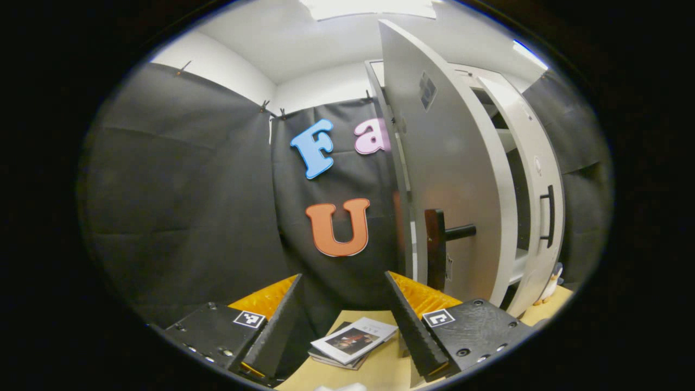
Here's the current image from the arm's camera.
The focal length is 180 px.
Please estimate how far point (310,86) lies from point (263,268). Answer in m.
About 1.561 metres.
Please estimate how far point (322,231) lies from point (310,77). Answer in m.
About 1.507 metres.
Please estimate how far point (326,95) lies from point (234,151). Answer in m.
About 0.911 metres.
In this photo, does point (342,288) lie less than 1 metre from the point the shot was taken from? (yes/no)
yes
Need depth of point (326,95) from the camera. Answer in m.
I'd say 1.139 metres.
